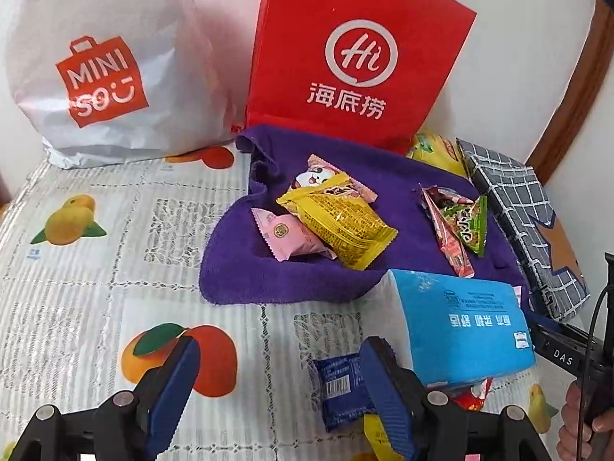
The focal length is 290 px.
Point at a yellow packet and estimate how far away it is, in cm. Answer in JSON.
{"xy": [330, 208], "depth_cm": 20.1}
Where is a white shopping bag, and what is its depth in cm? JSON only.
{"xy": [108, 56], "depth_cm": 17.6}
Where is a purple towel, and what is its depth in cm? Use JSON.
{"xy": [238, 267], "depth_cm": 19.9}
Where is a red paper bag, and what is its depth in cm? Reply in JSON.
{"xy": [356, 45], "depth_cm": 23.7}
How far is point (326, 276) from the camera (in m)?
0.207
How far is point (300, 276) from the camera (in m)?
0.204
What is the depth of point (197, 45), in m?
0.215
